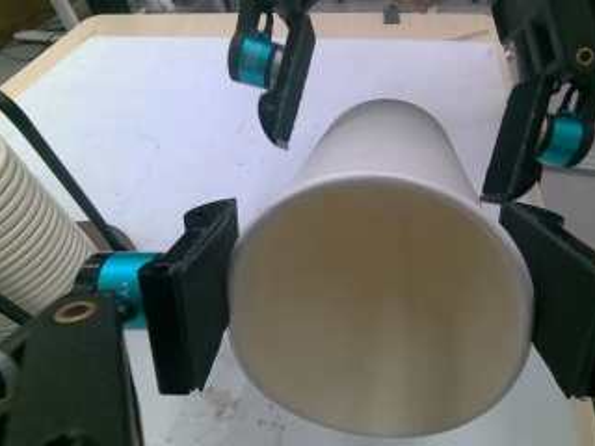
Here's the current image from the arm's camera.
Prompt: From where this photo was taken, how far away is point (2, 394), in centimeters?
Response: approximately 6.2 cm

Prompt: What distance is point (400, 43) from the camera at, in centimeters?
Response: approximately 44.5 cm

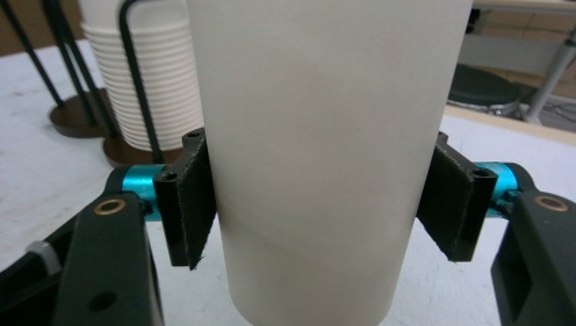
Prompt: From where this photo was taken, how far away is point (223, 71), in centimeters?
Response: approximately 5.8 cm

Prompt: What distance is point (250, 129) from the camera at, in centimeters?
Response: approximately 6.0 cm

